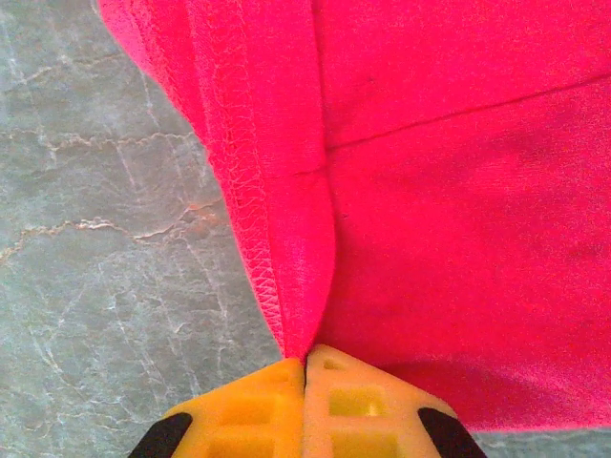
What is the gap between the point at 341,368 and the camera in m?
0.081

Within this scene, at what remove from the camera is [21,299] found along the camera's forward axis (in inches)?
5.74

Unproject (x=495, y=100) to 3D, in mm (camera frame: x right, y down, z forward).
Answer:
(42, -28, 81)

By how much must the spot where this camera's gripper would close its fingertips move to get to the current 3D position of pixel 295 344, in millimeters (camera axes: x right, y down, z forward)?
(-3, -5, 3)

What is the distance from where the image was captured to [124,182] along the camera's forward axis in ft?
0.377

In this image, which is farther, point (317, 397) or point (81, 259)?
point (81, 259)

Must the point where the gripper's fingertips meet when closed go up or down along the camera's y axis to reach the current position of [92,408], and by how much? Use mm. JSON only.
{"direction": "down", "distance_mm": 38}

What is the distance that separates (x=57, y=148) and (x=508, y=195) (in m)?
0.131

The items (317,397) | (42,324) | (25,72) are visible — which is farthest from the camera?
(42,324)

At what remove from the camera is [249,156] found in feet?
0.299

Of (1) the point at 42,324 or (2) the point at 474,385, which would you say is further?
(1) the point at 42,324

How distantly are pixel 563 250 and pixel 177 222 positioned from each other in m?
0.101

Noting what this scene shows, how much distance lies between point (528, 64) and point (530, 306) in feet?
0.177

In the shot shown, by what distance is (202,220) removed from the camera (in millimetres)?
109

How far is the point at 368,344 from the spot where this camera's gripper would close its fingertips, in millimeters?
19

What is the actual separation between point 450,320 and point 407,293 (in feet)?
0.041

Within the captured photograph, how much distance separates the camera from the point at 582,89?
0.076 m

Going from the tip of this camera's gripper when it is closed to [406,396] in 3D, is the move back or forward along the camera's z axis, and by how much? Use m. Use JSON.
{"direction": "back", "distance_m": 0.026}

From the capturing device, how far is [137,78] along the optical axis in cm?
10.4

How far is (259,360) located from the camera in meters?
0.117

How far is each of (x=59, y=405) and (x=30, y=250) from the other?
70 millimetres

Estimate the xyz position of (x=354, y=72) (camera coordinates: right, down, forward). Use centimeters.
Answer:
(1.2, -3.6, 8.5)

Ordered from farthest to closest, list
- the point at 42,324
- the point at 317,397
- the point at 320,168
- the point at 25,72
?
the point at 42,324
the point at 25,72
the point at 320,168
the point at 317,397

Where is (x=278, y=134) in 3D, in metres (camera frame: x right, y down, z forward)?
(-0.005, -0.023, 0.089)

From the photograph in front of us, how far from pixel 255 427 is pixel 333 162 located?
0.060 m

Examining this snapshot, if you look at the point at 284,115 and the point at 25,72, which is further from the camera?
the point at 25,72

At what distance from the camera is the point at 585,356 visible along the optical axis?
0.086 metres
